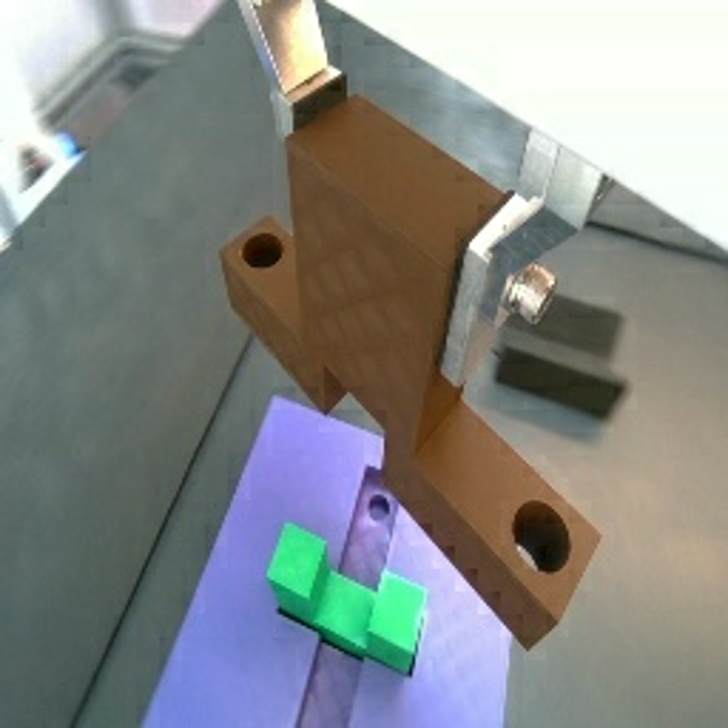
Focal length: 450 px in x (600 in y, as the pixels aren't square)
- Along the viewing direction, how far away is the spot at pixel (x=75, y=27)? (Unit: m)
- roughly 0.85 meters
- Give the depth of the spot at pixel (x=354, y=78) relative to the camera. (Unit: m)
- roughly 0.64 meters
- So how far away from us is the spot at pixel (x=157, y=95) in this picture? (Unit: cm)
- roughly 46 centimeters
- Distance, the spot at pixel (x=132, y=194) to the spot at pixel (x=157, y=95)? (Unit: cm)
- roughly 10 centimeters
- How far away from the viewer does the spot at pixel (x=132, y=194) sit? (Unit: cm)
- roughly 43 centimeters
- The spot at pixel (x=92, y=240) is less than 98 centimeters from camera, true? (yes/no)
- yes
